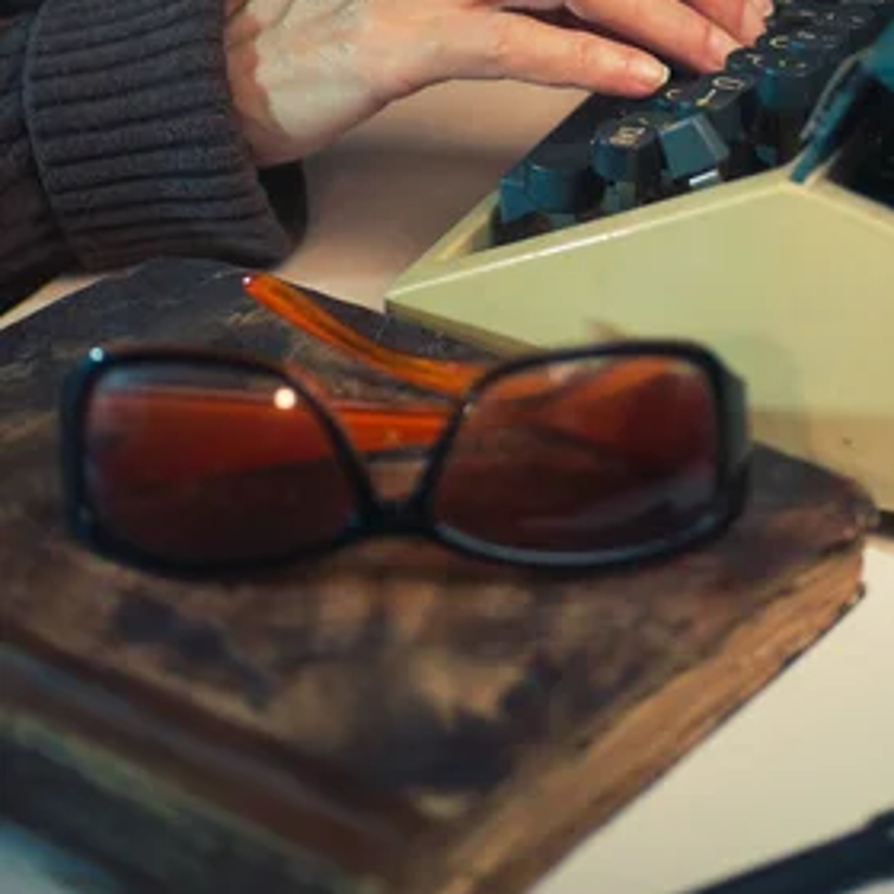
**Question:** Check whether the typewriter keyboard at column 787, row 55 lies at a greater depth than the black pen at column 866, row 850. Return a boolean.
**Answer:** true

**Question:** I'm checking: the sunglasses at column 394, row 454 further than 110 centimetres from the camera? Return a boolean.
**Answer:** false

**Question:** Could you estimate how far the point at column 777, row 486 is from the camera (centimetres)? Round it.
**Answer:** 76

